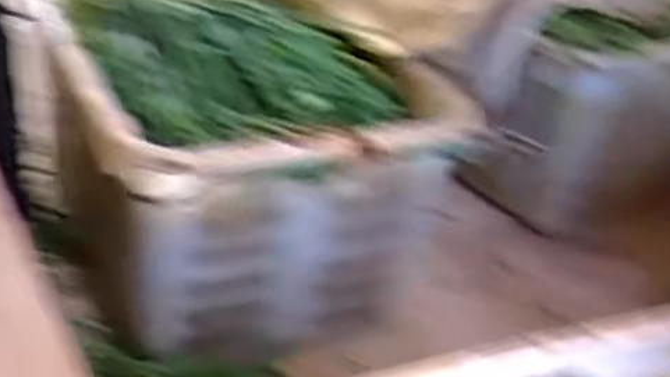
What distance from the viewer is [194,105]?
3.741 ft

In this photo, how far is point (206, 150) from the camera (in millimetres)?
1068

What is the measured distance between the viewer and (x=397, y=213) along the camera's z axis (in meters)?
1.23

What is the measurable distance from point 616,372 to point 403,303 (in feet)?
1.43

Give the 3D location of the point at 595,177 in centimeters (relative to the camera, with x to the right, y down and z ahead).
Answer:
(39.3, -1.9, 146.3)

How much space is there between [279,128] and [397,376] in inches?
16.25

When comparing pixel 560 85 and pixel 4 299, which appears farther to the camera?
pixel 560 85

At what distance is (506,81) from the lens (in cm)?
150.1

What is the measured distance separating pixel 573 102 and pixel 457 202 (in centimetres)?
33.3

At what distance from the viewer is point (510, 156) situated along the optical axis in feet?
5.13

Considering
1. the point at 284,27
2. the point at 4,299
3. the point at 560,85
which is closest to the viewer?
the point at 4,299

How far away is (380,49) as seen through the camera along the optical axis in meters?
1.27

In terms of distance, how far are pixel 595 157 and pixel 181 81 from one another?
64.4 cm

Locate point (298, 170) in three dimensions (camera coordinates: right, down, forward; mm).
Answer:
(-43, -21, 1069)

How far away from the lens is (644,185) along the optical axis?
1705 mm

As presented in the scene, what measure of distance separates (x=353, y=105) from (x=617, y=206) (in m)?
0.77

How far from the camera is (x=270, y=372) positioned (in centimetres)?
112.0

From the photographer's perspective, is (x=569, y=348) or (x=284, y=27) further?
(x=284, y=27)

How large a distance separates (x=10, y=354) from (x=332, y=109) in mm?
612

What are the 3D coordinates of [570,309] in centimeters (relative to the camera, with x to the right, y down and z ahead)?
(37.2, 19.2, 154.3)

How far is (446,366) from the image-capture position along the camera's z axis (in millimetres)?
780

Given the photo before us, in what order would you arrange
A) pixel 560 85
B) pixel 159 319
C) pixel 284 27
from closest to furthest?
pixel 159 319, pixel 284 27, pixel 560 85

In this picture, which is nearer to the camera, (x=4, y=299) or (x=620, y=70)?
(x=4, y=299)
